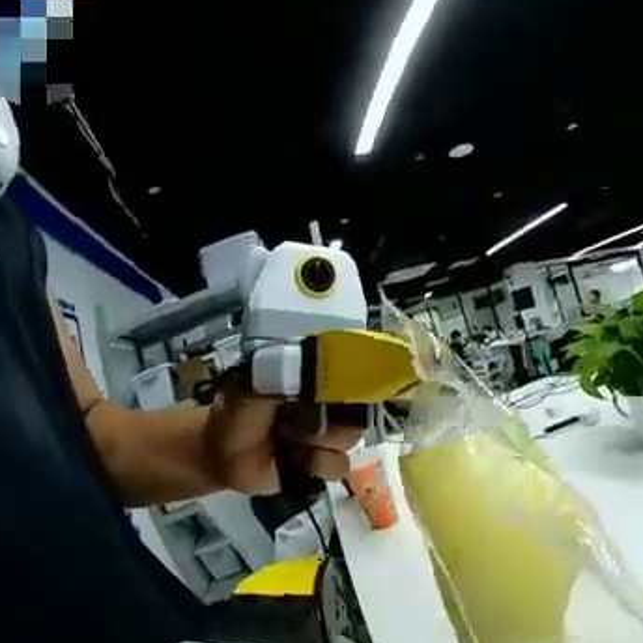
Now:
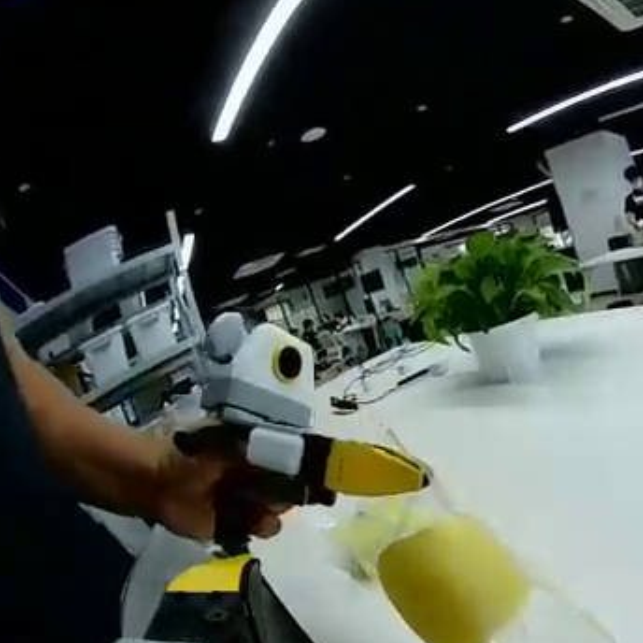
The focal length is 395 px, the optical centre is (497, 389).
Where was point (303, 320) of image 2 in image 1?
[452, 330]
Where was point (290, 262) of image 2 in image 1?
[441, 273]
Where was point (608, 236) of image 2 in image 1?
out of view
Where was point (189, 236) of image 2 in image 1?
[335, 243]
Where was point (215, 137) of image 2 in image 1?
[359, 149]
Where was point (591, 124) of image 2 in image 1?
out of view
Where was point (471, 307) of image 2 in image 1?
[635, 370]
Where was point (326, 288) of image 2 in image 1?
[476, 300]
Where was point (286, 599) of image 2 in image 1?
out of view
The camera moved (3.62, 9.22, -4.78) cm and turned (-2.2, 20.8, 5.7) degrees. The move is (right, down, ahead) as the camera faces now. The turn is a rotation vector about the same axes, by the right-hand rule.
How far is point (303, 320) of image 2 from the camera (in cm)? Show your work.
Match in image 1: (452, 330)
Lens distortion: too large to triangulate
Depth by eye ≈ 530.1 cm
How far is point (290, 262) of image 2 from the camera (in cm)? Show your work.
Match in image 1: (441, 273)
Lens distortion: too large to triangulate
Depth by eye ≈ 509.4 cm
